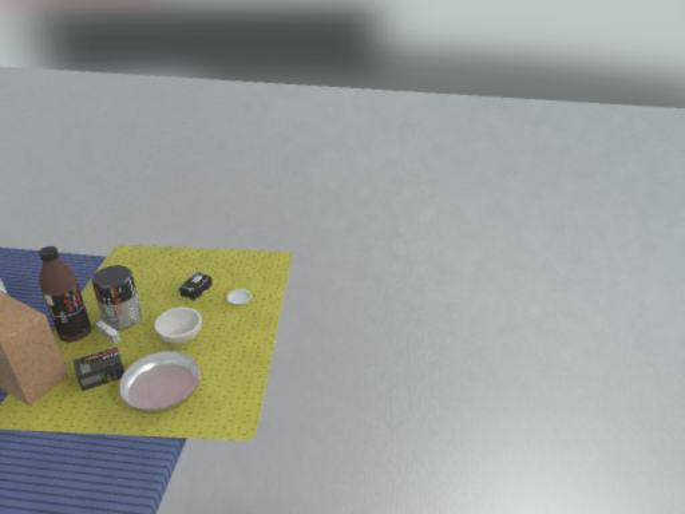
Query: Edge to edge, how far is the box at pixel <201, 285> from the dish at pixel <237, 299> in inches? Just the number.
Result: 2
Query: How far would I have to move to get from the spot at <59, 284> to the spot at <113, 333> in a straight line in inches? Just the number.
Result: 5
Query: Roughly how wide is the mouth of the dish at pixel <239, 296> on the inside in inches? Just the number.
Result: 2
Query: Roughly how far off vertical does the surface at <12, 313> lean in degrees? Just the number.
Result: 90
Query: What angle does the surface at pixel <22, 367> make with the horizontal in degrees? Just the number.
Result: 90
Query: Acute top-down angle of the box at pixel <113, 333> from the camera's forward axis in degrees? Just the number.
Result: 55
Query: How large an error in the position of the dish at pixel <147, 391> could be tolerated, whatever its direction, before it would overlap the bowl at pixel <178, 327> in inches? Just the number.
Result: 1
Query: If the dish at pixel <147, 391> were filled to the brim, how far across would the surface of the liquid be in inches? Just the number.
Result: 5
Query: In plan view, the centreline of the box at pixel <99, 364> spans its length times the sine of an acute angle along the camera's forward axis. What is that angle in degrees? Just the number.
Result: 29
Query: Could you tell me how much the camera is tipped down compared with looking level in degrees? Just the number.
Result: 34
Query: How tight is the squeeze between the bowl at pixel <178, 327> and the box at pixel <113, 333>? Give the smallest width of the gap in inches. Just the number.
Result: 3
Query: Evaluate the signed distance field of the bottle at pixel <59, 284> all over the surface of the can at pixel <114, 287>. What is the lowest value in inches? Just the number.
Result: 1
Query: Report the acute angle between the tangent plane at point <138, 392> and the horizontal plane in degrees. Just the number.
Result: 0
